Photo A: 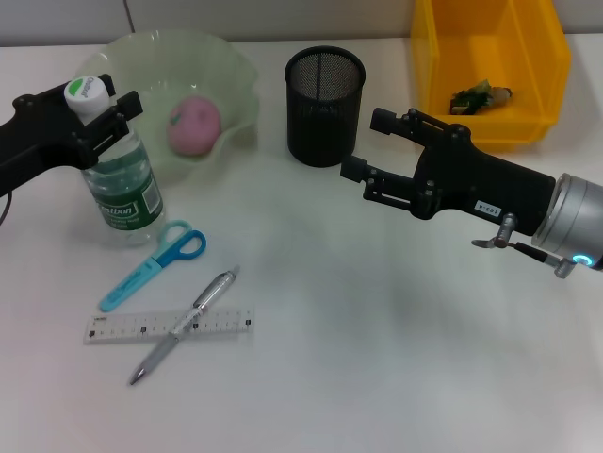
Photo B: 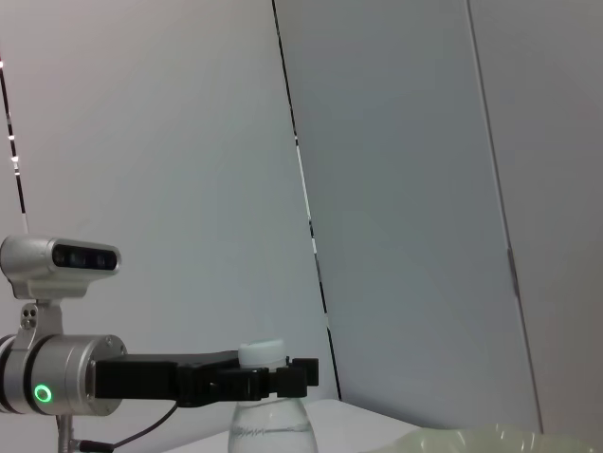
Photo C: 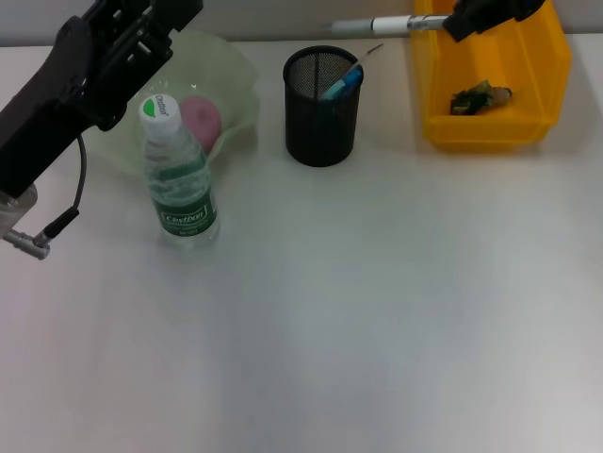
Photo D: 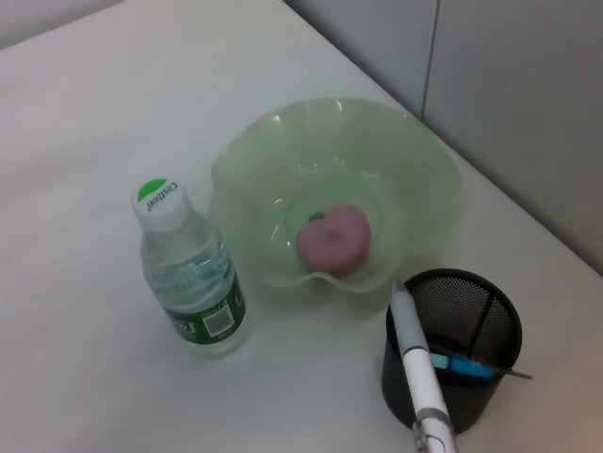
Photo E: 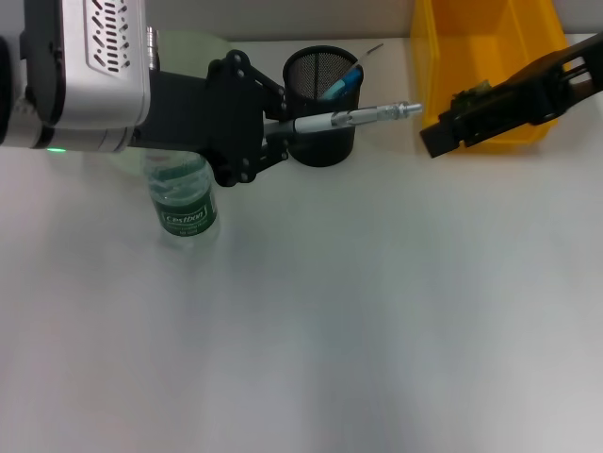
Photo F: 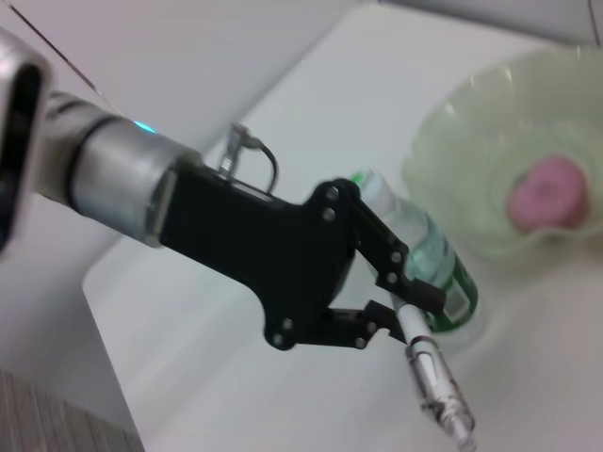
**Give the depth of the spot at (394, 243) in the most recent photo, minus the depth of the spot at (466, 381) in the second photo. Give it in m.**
-0.374m

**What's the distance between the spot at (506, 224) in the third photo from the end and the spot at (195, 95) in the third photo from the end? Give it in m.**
~0.370m

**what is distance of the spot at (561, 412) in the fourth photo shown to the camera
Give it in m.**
~0.427m

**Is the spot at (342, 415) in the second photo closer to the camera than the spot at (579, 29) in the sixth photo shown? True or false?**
false

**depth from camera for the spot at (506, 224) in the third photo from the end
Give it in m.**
~0.527m

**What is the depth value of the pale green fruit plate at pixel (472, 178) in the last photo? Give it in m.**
~0.557m

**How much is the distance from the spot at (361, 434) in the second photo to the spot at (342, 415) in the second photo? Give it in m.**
~0.088m

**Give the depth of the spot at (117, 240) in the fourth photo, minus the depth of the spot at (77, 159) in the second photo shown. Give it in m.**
-0.234m

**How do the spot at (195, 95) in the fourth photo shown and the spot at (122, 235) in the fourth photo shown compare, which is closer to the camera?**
the spot at (122, 235) in the fourth photo shown

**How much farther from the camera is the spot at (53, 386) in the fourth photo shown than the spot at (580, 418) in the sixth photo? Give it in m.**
0.069m

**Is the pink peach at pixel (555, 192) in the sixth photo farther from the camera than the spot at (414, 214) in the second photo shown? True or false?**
false

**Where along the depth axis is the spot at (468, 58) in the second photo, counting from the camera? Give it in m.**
~0.578m

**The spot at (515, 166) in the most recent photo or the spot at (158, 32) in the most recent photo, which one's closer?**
the spot at (515, 166) in the most recent photo

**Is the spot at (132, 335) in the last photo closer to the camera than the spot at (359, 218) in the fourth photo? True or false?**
false

